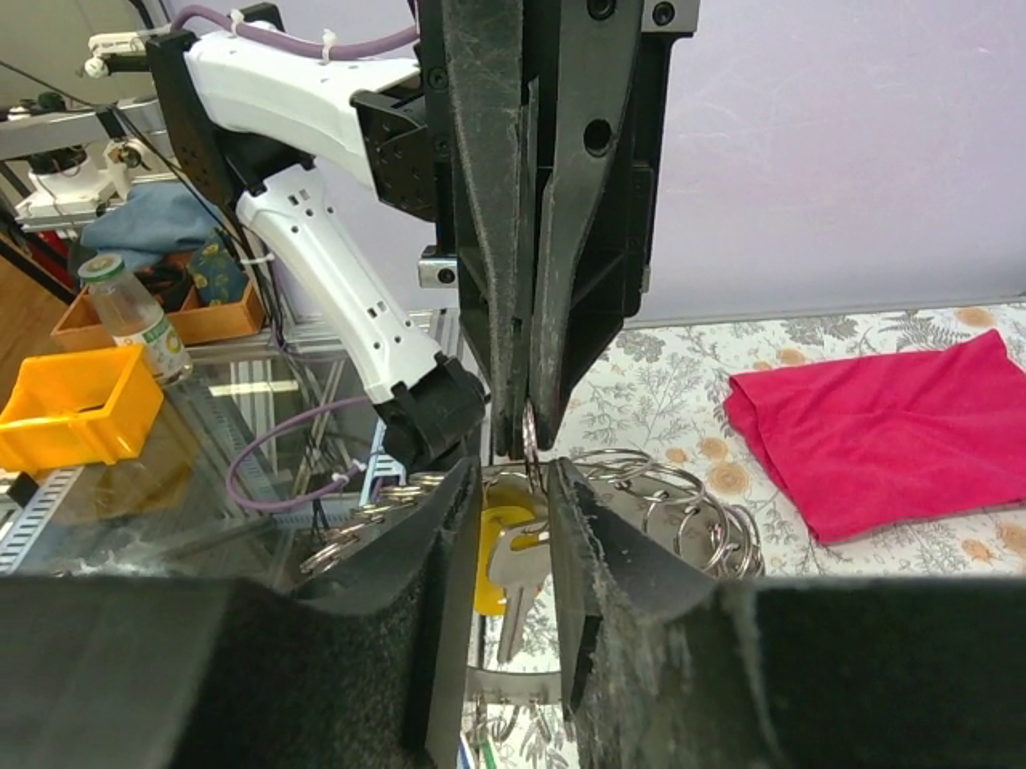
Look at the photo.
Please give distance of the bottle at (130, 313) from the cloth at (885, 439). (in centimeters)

Somewhere around 82.7cm.

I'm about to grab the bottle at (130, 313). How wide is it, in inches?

Somewhere near 2.5in.

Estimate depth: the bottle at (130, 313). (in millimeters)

I'd estimate 723mm.

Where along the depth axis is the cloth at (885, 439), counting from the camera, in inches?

The cloth at (885, 439) sits about 23.8in away.

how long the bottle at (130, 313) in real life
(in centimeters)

That's around 16.5cm.

